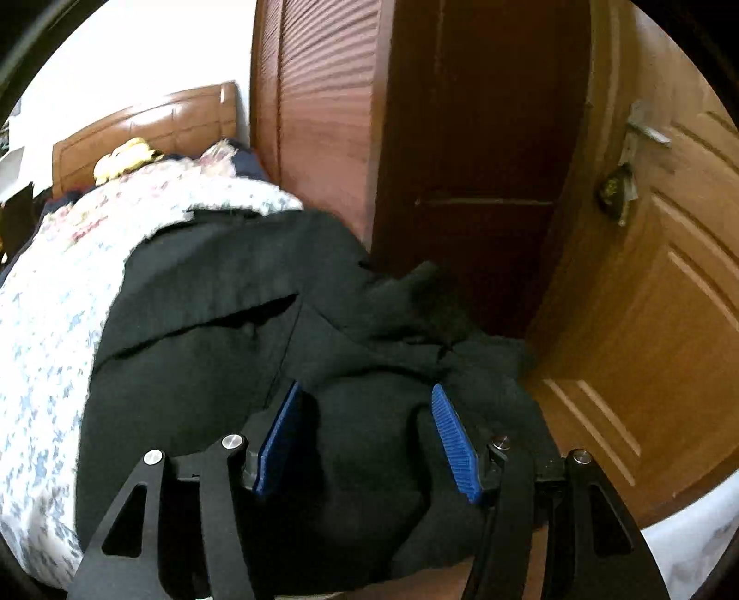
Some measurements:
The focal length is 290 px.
viewer distance to point x=250, y=170 (centimetres)	102.1
range point x=210, y=96 to point x=233, y=186 (centimetres)	161.5
point x=509, y=506 observed depth (centimetres)	4.9
point x=210, y=96 range from camera (centimetres)	129.8
distance from point x=509, y=506 to point x=208, y=135 (centimetres)	220.5
